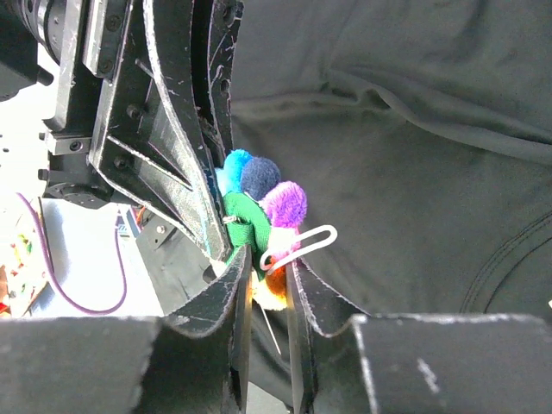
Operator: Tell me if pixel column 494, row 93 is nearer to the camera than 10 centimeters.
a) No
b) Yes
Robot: a
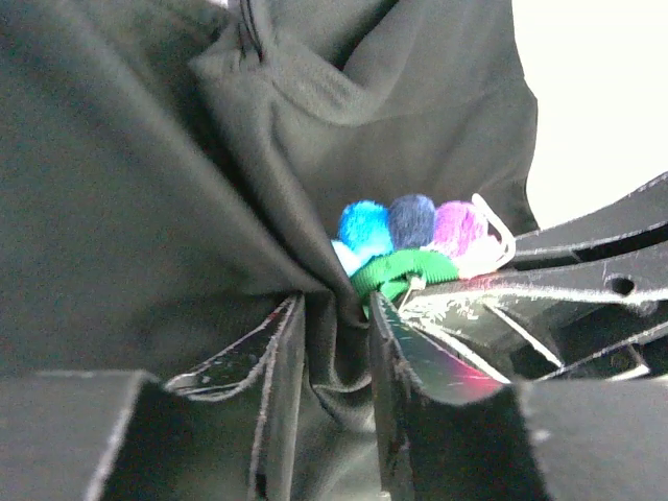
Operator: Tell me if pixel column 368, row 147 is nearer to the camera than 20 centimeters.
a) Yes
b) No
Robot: a
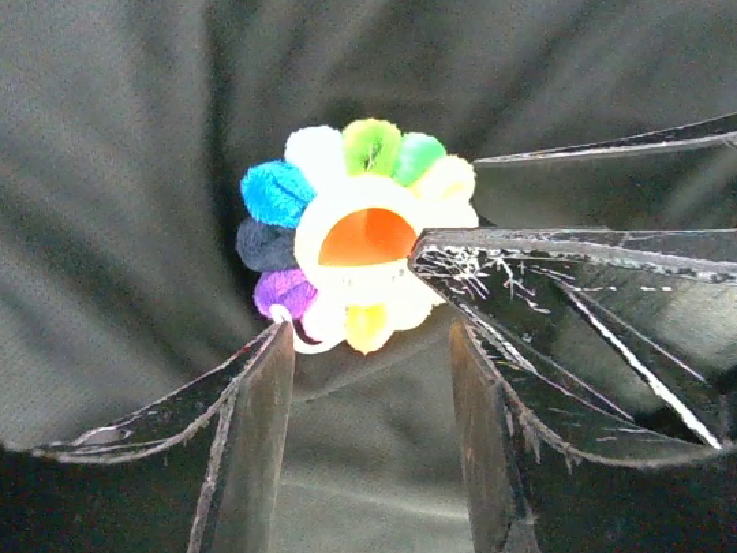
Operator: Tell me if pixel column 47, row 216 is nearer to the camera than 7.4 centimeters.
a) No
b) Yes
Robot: a
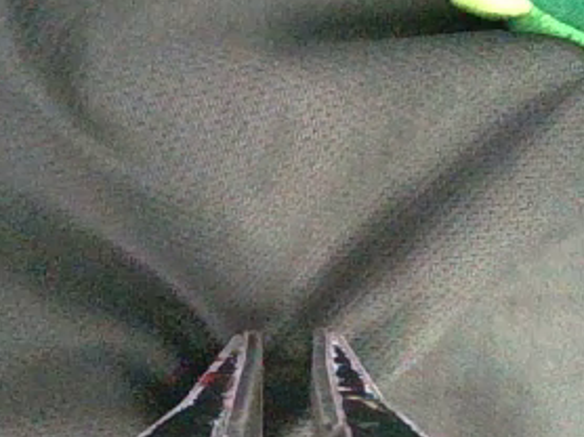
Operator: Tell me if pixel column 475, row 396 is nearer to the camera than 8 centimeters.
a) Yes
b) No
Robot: b
